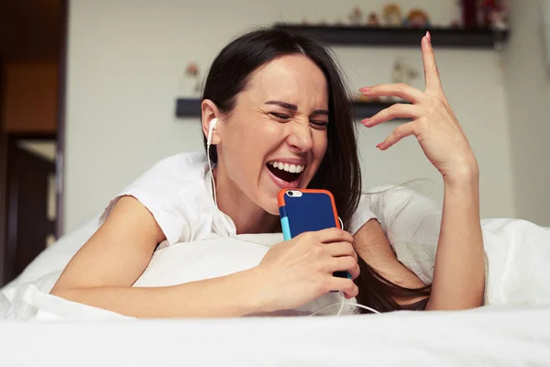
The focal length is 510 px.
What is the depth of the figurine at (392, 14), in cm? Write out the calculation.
Edges: (392, 3), (392, 25)
Physical size ≈ 10.6 cm
Size in the image = 25 − 3 = 22 px
Distance from the camera = focal length × physical size ÷ size in the image = 510 × 10.6 ÷ 22 = 245.7 cm
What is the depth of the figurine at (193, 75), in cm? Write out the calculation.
Edges: (192, 61), (196, 93)
Physical size ≈ 14.7 cm
Size in the image = √((196 − 192)² + (93 − 61)²) = 32 px
Distance from the camera = focal length × physical size ÷ size in the image = 510 × 14.7 ÷ 32 = 234.3 cm
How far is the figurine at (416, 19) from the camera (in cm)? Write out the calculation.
Edges: (403, 21), (429, 21)
Physical size ≈ 12.3 cm
Size in the image = 429 − 403 = 26 px
Distance from the camera = focal length × physical size ÷ size in the image = 510 × 12.3 ÷ 26 = 241.3 cm
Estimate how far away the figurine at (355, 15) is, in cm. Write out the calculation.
Edges: (355, 6), (355, 25)
Physical size ≈ 8.5 cm
Size in the image = 25 − 6 = 19 px
Distance from the camera = focal length × physical size ÷ size in the image = 510 × 8.5 ÷ 19 = 228.2 cm
